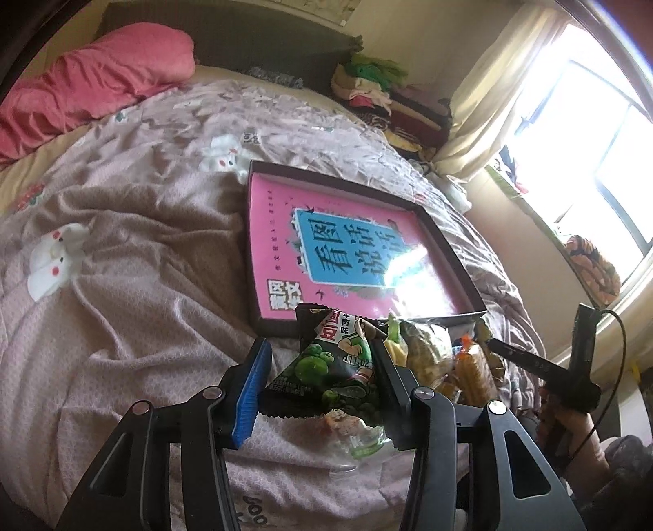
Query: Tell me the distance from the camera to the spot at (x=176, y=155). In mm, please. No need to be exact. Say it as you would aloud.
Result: Two hundred sixty-five millimetres
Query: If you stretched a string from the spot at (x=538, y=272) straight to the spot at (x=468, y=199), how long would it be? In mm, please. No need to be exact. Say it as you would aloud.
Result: Seven hundred eighty-two millimetres
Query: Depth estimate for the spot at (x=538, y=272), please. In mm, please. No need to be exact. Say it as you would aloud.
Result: One thousand one hundred ninety-four millimetres
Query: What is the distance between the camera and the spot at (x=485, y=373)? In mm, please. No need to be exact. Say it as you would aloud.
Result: Two hundred eight millimetres
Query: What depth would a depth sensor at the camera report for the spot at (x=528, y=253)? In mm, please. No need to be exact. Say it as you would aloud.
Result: One thousand two hundred sixty-nine millimetres
